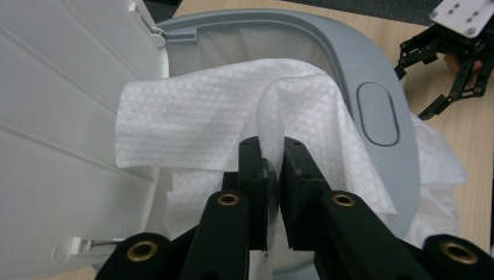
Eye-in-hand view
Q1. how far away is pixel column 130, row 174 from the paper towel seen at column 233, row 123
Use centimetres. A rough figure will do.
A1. 7

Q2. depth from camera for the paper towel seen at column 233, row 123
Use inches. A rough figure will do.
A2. 5

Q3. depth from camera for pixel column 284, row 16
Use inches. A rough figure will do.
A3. 8

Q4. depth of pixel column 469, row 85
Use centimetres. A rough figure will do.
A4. 32

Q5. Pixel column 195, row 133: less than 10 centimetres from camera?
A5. no

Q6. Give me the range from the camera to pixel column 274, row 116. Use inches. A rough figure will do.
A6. 4

